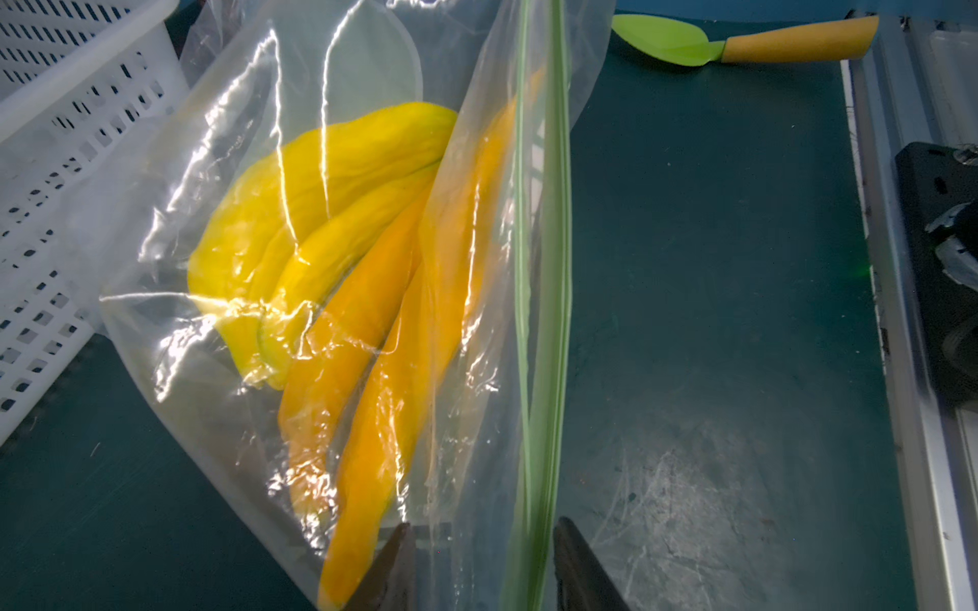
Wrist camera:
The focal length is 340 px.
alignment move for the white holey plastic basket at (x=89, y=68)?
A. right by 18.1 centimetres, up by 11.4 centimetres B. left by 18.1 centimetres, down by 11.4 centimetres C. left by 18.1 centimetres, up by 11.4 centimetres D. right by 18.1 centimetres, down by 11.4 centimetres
C. left by 18.1 centimetres, up by 11.4 centimetres
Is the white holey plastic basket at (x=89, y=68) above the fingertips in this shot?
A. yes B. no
A. yes
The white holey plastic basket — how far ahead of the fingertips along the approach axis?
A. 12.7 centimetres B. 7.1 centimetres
A. 12.7 centimetres
